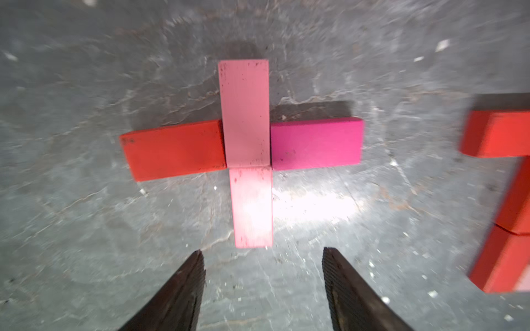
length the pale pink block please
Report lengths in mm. 59 millimeters
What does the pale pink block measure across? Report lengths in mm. 29 millimeters
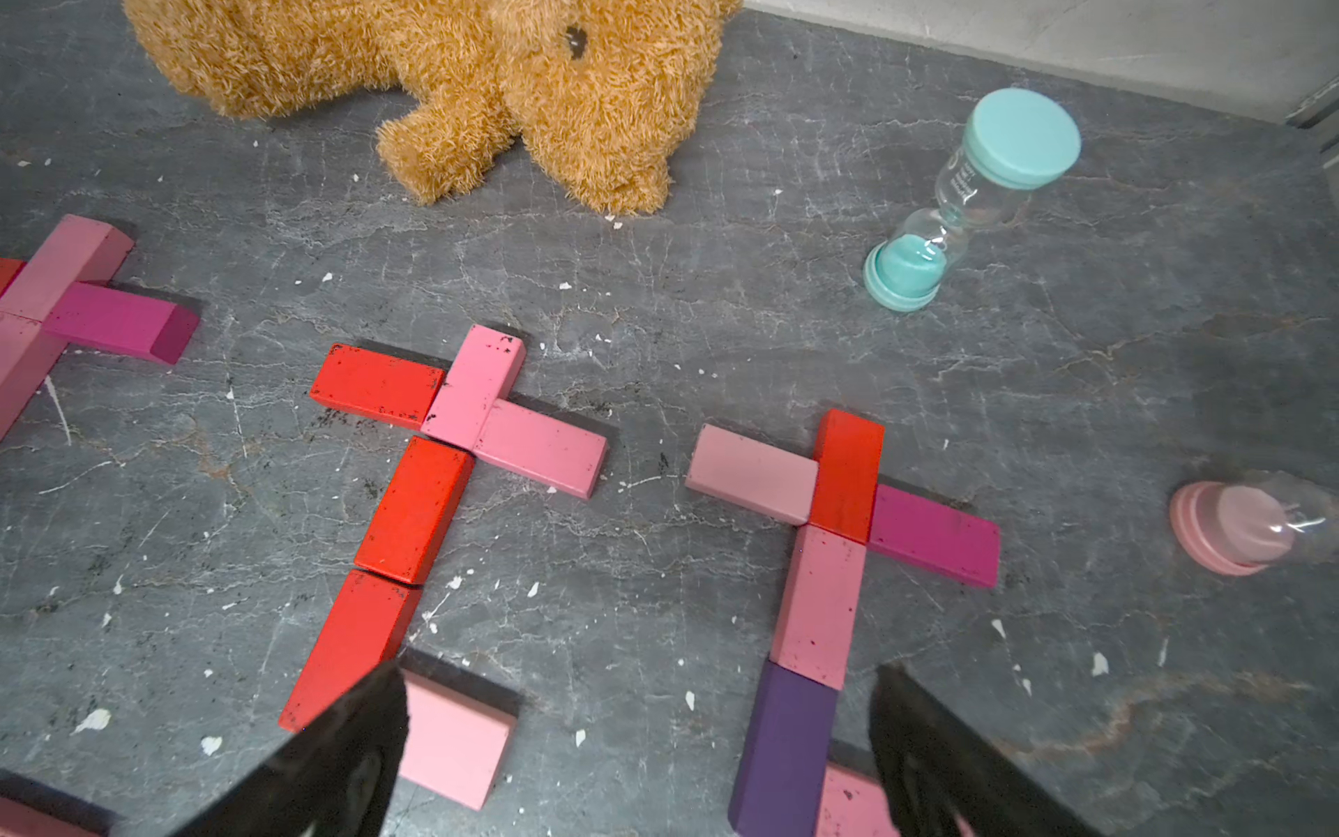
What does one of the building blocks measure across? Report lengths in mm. 33 millimeters
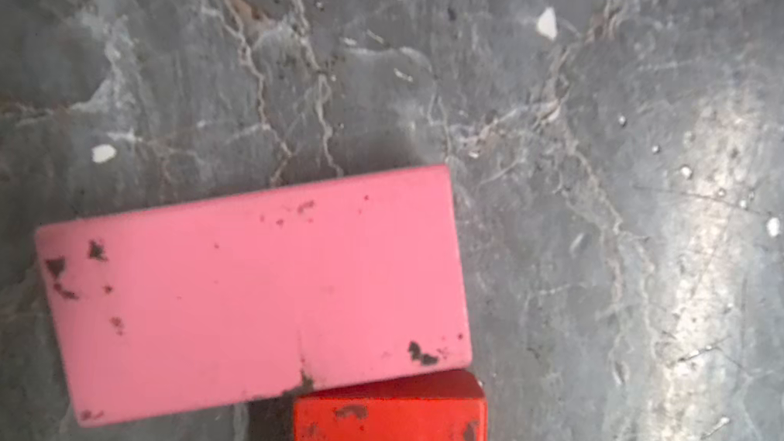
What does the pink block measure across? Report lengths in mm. 27 millimeters
